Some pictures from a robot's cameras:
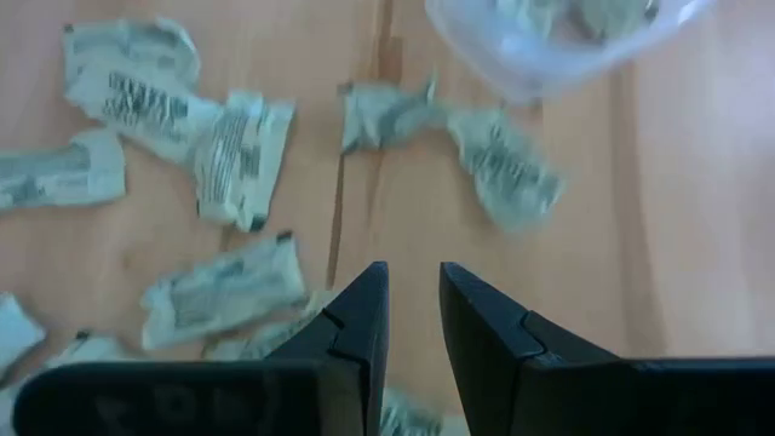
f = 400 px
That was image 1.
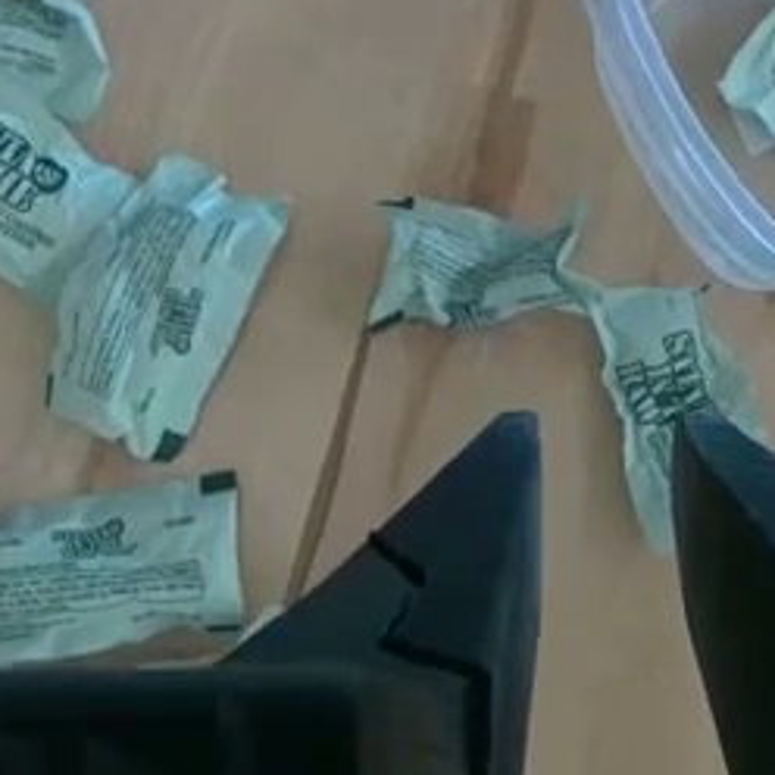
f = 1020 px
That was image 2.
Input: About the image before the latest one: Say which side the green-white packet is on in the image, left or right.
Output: left
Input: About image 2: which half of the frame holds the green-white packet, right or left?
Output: left
